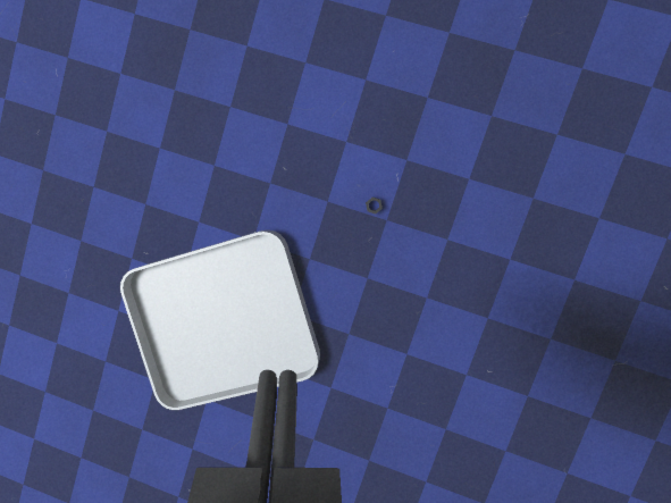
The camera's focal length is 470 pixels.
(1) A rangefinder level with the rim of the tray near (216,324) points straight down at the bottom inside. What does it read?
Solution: around 0.4 inches
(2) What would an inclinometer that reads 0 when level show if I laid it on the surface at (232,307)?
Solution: around 0°
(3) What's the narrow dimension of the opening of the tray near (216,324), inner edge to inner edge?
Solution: around 3.9 inches
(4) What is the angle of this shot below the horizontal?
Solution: around 80°
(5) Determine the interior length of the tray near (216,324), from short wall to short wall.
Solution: around 4.5 inches
